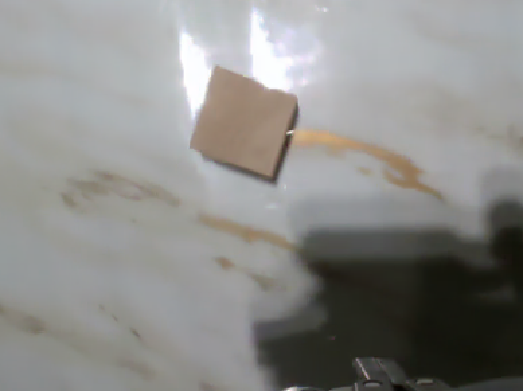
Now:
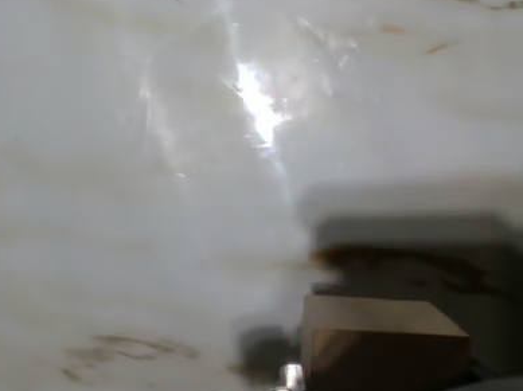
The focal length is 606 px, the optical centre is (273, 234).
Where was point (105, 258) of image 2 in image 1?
[112, 107]
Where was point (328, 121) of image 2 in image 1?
[316, 22]
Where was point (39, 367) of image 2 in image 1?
[42, 190]
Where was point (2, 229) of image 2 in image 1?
[29, 66]
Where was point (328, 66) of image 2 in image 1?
out of view
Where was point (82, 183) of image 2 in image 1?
[103, 39]
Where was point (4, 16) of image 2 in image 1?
out of view
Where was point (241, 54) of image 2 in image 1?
out of view
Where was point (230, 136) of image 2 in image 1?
[233, 20]
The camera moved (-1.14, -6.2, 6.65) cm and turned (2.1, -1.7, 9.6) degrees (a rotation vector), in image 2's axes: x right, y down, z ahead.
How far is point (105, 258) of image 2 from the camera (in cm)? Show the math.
In image 1: (112, 107)
Lens distortion: small
With the camera's turn undone = (112, 107) rotated by (-2.1, 1.7, -9.6) degrees = (115, 157)
Parallax in y = 157 − 258 = -101 px
Pixels from centre = 157 − 234 = -77 px
Depth = (focal length × move down − pixels from centre × move ahead) / parallax = (606 × (-6.2) − (-77) × 6.65) / (-101) = (-3757.2 − (-512.05)) / (-101) = -3245.15 / (-101) = 32.1 cm
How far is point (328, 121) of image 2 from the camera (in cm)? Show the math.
In image 1: (316, 22)
Lens distortion: small
With the camera's turn undone = (316, 22) rotated by (-2.1, 1.7, -9.6) degrees = (300, 41)
Parallax in y = 41 − 121 = -80 px
Pixels from centre = 41 − 234 = -193 px
Depth = (focal length × move down − pixels from centre × move ahead) / parallax = (606 × (-6.2) − (-193) × 6.65) / (-80) = (-3757.2 − (-1283.45)) / (-80) = -2473.75 / (-80) = 30.9 cm
